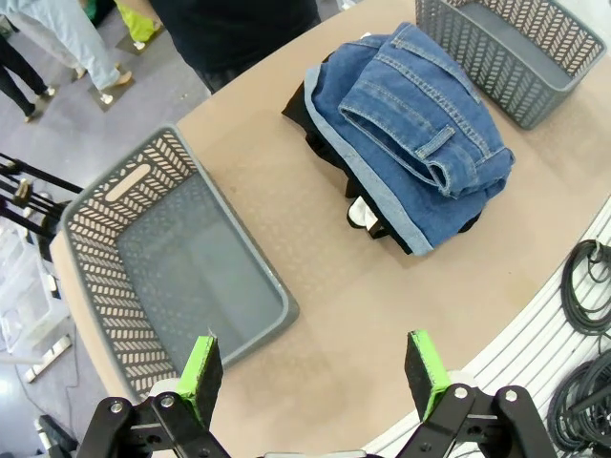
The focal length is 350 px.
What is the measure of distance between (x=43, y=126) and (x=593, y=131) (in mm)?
2949

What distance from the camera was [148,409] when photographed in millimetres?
91

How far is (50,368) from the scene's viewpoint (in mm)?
1414

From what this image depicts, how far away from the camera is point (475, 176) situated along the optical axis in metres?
0.34

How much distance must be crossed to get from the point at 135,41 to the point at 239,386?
2.37m

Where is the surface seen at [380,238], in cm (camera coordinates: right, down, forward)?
(10.4, 1.0, 46.0)

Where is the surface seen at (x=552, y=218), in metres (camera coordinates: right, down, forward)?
(0.371, -0.017, 0.421)

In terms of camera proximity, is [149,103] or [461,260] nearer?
[461,260]

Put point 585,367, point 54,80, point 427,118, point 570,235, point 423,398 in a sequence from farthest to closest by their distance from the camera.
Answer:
point 54,80 > point 585,367 > point 570,235 > point 427,118 > point 423,398

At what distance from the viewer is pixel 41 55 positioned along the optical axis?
7.574ft

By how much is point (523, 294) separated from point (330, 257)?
27.8cm

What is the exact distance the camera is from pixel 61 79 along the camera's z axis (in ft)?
6.86

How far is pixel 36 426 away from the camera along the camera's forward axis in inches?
50.81

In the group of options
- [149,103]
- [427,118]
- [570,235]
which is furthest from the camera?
[149,103]

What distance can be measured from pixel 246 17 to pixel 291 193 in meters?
0.41

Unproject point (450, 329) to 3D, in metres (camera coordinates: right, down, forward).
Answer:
(0.191, 0.129, 0.410)

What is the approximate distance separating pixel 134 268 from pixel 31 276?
5.490 feet

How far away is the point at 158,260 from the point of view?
19.72 inches

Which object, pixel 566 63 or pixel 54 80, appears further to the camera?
pixel 54 80

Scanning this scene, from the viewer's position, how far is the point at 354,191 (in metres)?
0.46

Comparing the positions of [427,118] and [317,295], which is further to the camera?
[317,295]

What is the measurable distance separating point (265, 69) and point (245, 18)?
0.519 ft

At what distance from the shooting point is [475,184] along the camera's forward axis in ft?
1.13
